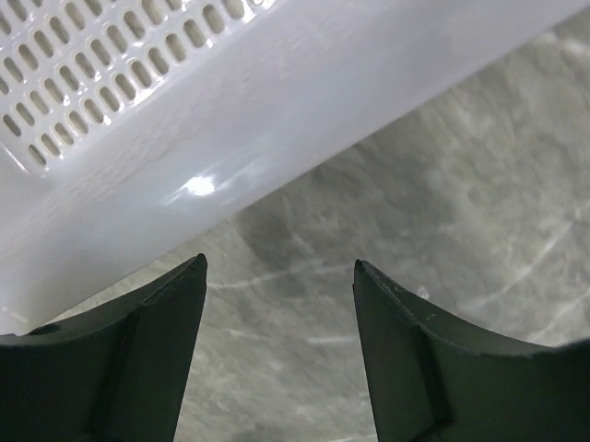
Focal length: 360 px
<question>How far is the spot at (x=81, y=391) from where the picture was taken in mm? A rough figure will do. Format: JSON</question>
<answer>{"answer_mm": 63}</answer>
<question>what depth is the spot at (x=65, y=37) at
Answer in mm. A rough figure will do. Format: JSON</question>
<answer>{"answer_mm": 152}</answer>
<question>Is the distance from the camera to the spot at (x=416, y=161) greater than the distance to the spot at (x=301, y=377)? Format: JSON</question>
<answer>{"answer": false}</answer>
